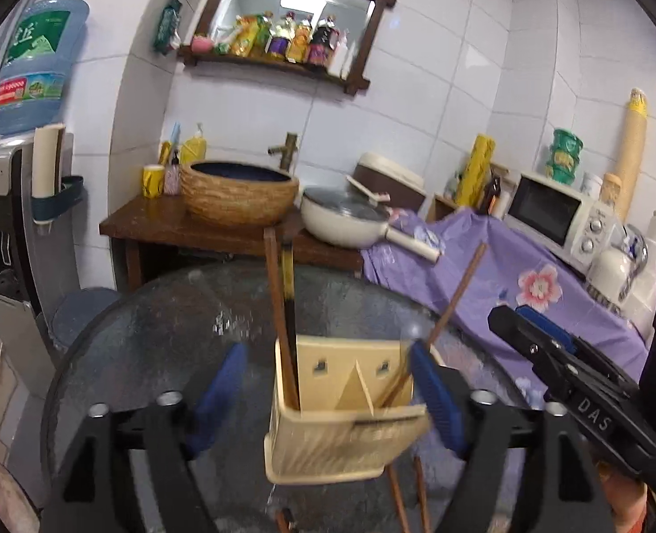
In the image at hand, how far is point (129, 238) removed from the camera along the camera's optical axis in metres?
0.605

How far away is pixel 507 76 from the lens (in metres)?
0.933

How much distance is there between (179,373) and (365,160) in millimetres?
921

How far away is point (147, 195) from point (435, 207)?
127.3 centimetres

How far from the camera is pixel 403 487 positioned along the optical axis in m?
0.231

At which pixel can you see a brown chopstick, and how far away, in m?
(275,301), 0.175 m

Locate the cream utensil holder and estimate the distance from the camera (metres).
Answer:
(342,443), 0.173 metres

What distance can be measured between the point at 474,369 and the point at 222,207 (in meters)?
0.706

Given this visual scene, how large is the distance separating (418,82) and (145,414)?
1.340 meters

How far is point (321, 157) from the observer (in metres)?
1.075

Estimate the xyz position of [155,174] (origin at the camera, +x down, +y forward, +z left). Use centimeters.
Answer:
(-32.8, 78.9, 61.2)

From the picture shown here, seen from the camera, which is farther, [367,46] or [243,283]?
[367,46]

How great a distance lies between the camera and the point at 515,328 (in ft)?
0.424

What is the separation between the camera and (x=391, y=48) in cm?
87.6

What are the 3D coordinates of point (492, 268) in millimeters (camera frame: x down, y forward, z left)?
(6, 826, -572)

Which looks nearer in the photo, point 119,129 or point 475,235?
point 119,129

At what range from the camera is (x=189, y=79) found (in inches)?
31.01

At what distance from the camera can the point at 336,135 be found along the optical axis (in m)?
1.041

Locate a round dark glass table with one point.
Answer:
(159, 328)

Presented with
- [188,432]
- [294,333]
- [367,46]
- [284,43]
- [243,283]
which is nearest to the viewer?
[188,432]
